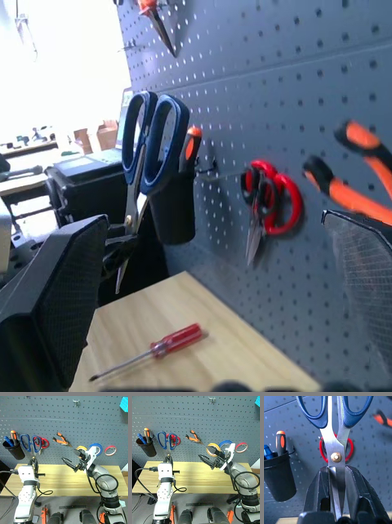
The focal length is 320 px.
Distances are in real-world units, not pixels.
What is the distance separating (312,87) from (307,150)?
60 mm

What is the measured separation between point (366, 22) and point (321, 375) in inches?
15.41

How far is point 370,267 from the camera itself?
3.23 inches

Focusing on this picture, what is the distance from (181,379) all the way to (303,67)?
0.413 meters

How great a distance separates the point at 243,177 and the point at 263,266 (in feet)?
0.437

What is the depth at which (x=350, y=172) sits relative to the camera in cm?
28.5

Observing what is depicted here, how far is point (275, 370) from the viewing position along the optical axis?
431 mm

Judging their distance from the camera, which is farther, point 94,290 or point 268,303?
point 268,303

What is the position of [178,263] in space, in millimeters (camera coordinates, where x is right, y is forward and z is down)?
(-41, 755, 159)

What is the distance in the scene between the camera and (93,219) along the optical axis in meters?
0.095

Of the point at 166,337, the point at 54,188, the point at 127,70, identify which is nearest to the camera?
the point at 166,337

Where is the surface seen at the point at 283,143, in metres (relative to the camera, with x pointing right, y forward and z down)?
(0.092, 0.344, -0.056)

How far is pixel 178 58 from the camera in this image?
48.0 cm

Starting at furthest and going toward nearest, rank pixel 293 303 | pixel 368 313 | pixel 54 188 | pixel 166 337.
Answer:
pixel 54 188
pixel 166 337
pixel 293 303
pixel 368 313

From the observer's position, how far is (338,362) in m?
0.372

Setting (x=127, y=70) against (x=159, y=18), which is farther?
(x=127, y=70)

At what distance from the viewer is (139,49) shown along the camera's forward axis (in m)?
0.605

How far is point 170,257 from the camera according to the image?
784mm

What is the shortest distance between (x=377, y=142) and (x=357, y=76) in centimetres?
7.5

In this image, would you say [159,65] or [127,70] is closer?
[159,65]

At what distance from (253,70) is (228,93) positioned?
0.057 meters

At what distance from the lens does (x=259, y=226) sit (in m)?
0.408

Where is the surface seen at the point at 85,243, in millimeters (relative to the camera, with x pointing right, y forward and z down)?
(-29, 84, 13)
